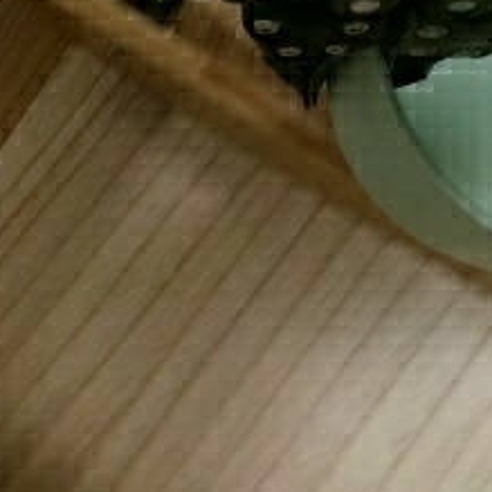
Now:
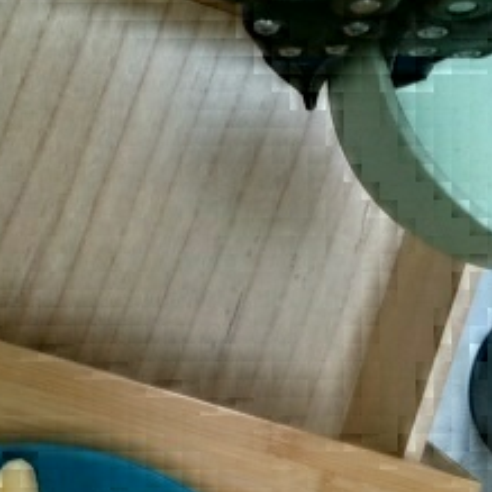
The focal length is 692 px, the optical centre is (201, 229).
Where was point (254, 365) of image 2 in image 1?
out of view
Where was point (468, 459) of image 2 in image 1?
out of view
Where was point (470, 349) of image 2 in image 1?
out of view
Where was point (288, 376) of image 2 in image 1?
out of view
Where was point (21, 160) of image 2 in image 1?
[113, 328]
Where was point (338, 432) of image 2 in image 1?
out of view
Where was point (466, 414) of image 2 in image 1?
out of view
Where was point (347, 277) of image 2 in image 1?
out of view
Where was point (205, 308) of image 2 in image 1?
out of view
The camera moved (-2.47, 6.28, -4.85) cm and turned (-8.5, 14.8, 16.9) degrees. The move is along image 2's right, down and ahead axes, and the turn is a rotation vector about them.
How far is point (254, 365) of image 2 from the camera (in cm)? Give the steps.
Match in image 1: out of view, so can't triangulate
Estimated depth ≈ 40.4 cm
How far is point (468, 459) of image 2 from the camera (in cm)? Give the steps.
Match in image 1: out of view, so can't triangulate
Estimated depth ≈ 43.8 cm
